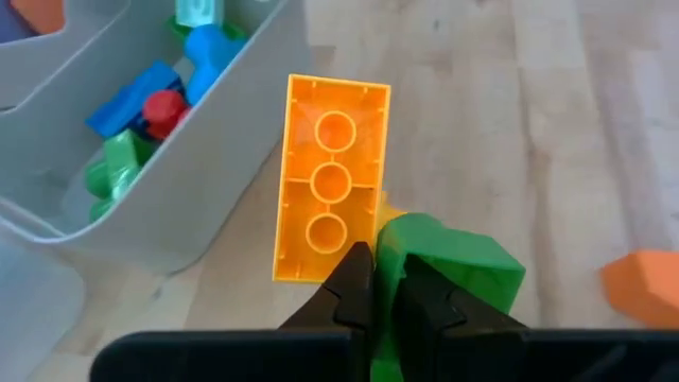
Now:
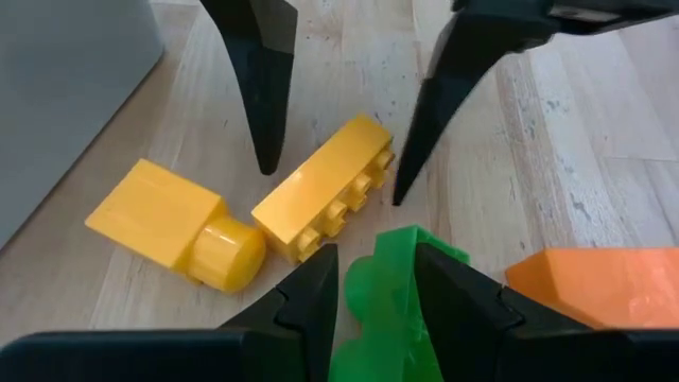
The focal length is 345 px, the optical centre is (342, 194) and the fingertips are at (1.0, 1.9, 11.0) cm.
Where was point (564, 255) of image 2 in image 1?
[657, 256]
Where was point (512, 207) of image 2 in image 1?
[608, 215]
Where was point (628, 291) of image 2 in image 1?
out of view
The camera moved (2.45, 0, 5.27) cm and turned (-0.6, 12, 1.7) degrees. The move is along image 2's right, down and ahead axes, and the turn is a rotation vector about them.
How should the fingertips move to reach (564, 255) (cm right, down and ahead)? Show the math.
Match in image 1: (657, 256)
Lens distortion: small
With the camera's turn undone = (657, 256) rotated by (0.6, -12, -1.7) degrees = (545, 237)
Parallax in x = 545 - 564 = -19 px
Pixels from centre = 545 - 342 = 203 px
Depth = (focal length * move right - pixels from centre * move ahead) / parallax = (345 * 2.45 - 203 * 5.27) / (-19) = (845.25 - 1069.81) / (-19) = -224.56 / (-19) = 11.8 cm
Right of the camera = (x - centre x) * depth / focal length = (564 - 342) * 11.8 / 345 = 7.6 cm
Down from the camera = (y - centre y) * depth / focal length = (255 - 194) * 11.8 / 345 = 2.1 cm
Offset = (right, down, depth) - fingertips = (7.6, 2.1, 11.8) - (1.0, 1.9, 11.0) = (6.6, 0.2, 0.8) cm
Between the fingers? no
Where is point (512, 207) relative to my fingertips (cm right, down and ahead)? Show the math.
Match in image 1: (608, 215)
Lens distortion: small
With the camera's turn undone = (608, 215) rotated by (0.6, -12, -1.7) degrees = (508, 203)
Parallax in x = 508 - 512 = -4 px, too small to triangulate
Depth: about 17.1 cm
Right of the camera = (x - centre x) * depth / focal length = (512 - 342) * 17.1 / 345 = 8.4 cm
Down from the camera = (y - centre y) * depth / focal length = (207 - 194) * 17.1 / 345 = 0.6 cm
Offset = (right, down, depth) - fingertips = (8.4, 0.6, 17.1) - (1.0, 1.9, 11.0) = (7.4, -1.3, 6.1) cm
Between the fingers? no
